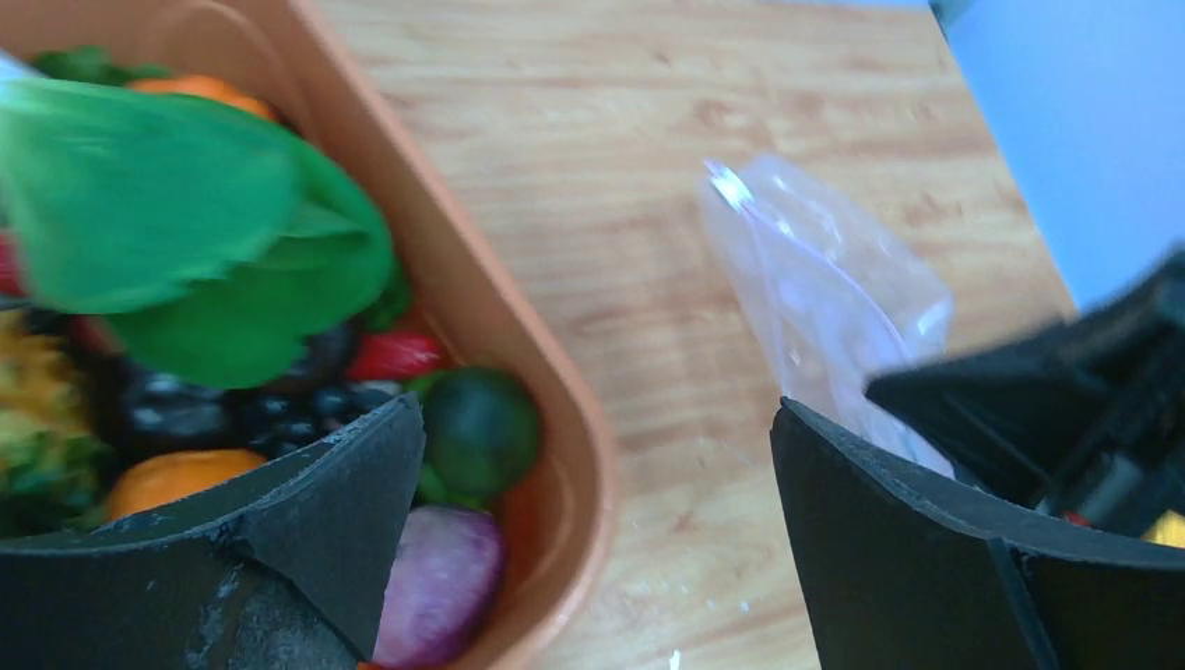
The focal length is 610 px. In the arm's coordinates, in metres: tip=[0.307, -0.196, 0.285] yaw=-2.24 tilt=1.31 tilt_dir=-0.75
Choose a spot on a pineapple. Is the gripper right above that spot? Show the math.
Pineapple: at (55, 457)
Going straight down, the gripper lands at: (510, 497)
Error right in the image ≈ -0.174 m
Error up in the image ≈ 0.004 m
Image right, in the arm's axes = (cos(yaw), sin(yaw)) = (cos(-2.24), sin(-2.24)) = (-0.620, -0.784)
Image up, in the arm's axes = (-sin(yaw), cos(yaw)) = (0.784, -0.620)
Move = error right * image right + error up * image up = -0.174 * (-0.620, -0.784) + 0.004 * (0.784, -0.620) = (0.111, 0.134) m
Goal = tip + move = (0.307, -0.196) + (0.111, 0.134) = (0.418, -0.062) m
Distance to move = sqrt(0.111^2 + 0.134^2) = 0.174 m
Lined up (within 0.02 m)? 0.174 >= 0.02, so no
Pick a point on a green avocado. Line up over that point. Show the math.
Green avocado: at (482, 429)
Going straight down, the gripper lands at: (510, 497)
Error right in the image ≈ -0.018 m
Error up in the image ≈ 0.023 m
Image right, in the arm's axes = (cos(yaw), sin(yaw)) = (cos(-2.24), sin(-2.24)) = (-0.620, -0.784)
Image up, in the arm's axes = (-sin(yaw), cos(yaw)) = (0.784, -0.620)
Move = error right * image right + error up * image up = -0.018 * (-0.620, -0.784) + 0.023 * (0.784, -0.620) = (0.029, 0.000) m
Goal = tip + move = (0.307, -0.196) + (0.029, 0.000) = (0.336, -0.196) m
Distance to move = sqrt(0.029^2 + 0.000^2) = 0.029 m
Lined up already (within 0.02 m)? 0.029 >= 0.02, so no
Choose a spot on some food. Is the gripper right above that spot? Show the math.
Food: at (175, 475)
Going straight down, the gripper lands at: (510, 497)
Error right in the image ≈ -0.138 m
Error up in the image ≈ 0.002 m
Image right, in the arm's axes = (cos(yaw), sin(yaw)) = (cos(-2.24), sin(-2.24)) = (-0.620, -0.784)
Image up, in the arm's axes = (-sin(yaw), cos(yaw)) = (0.784, -0.620)
Move = error right * image right + error up * image up = -0.138 * (-0.620, -0.784) + 0.002 * (0.784, -0.620) = (0.087, 0.107) m
Goal = tip + move = (0.307, -0.196) + (0.087, 0.107) = (0.394, -0.089) m
Distance to move = sqrt(0.087^2 + 0.107^2) = 0.138 m
Lined up (within 0.02 m)? 0.138 >= 0.02, so no
